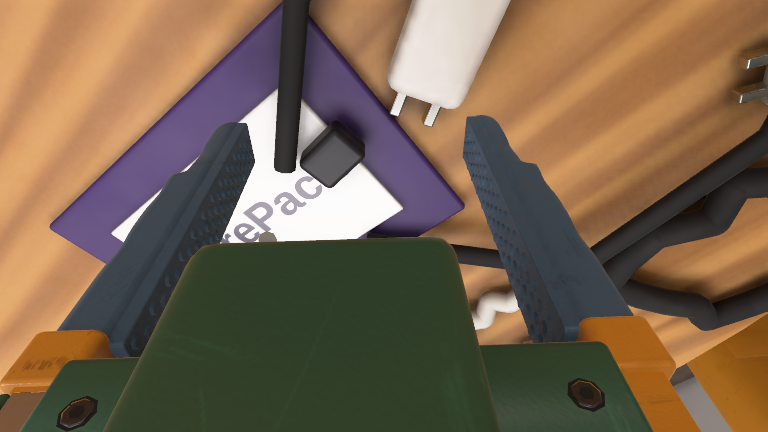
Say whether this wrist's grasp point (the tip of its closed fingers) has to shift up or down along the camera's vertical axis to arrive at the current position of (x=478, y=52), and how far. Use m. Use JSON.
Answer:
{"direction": "up", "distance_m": 0.034}

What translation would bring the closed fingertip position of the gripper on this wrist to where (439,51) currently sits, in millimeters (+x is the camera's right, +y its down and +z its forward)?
(31, -34, 2)

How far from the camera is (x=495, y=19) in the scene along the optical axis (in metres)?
0.162

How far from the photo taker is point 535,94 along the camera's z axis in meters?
0.198

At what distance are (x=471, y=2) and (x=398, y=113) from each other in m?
0.053

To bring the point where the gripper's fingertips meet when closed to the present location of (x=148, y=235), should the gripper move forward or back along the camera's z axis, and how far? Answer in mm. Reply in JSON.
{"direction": "back", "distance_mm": 61}

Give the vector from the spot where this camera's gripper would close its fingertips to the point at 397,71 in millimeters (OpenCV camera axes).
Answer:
(15, -28, 8)

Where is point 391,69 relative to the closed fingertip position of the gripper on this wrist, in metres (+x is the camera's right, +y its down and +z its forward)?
(0.013, -0.030, 0.010)

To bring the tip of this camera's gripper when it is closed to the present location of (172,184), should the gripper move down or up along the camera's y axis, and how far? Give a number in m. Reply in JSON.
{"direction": "down", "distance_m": 0.020}

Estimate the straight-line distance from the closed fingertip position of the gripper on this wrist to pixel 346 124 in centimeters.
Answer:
3.6

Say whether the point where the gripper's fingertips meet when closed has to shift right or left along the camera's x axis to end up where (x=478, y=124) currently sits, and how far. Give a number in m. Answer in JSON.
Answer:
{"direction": "right", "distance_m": 0.043}

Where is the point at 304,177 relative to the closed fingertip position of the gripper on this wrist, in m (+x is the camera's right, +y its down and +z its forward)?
(-0.029, 0.010, 0.046)

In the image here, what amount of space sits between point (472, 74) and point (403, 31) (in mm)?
32

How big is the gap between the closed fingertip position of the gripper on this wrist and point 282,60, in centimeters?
4.4

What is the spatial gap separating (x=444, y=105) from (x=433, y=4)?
4.0 cm

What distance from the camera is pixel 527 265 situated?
0.100m

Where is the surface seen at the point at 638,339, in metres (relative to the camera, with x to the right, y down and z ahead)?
(0.044, 0.022, 0.076)

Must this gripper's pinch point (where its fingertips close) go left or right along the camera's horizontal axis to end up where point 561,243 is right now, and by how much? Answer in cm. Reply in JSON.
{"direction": "right", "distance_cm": 5.0}

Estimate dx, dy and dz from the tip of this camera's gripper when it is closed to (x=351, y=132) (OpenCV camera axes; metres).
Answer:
(-0.005, -0.009, 0.031)

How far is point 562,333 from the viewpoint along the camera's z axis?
8.2cm
